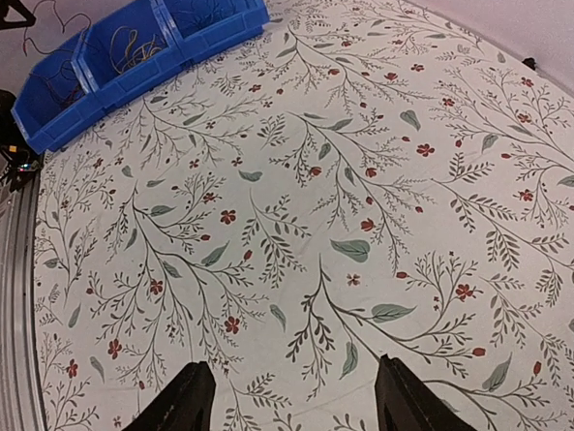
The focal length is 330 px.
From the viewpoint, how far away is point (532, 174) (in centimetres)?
25.1

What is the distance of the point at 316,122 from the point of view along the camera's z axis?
0.35 meters

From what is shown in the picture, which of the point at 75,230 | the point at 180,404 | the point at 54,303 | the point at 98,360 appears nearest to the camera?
the point at 180,404

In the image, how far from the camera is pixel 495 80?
12.75 inches

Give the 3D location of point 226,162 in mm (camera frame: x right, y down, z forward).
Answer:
(-66, -57, 350)

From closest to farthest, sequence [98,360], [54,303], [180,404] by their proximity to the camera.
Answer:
1. [180,404]
2. [98,360]
3. [54,303]

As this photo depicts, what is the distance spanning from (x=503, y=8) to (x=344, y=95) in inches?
11.36

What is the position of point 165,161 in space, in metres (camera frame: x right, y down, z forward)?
(-0.148, -0.065, 0.379)

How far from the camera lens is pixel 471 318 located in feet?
0.68

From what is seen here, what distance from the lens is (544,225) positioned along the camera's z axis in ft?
0.74

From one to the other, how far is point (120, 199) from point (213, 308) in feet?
0.65

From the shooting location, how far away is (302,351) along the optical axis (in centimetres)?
22.9

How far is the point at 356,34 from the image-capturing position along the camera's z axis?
435mm

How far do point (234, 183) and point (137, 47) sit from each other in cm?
46.5

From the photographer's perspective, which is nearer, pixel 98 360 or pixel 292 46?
pixel 98 360

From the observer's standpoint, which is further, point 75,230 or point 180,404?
point 75,230

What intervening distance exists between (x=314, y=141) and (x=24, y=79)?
0.75m

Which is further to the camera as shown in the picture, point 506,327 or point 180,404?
point 506,327

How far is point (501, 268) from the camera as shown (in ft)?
0.72

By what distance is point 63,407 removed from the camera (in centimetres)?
23.8

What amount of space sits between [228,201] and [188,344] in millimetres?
140

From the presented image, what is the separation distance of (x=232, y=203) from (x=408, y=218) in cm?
16.4

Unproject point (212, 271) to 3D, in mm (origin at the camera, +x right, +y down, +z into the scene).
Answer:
(-65, 49, 283)
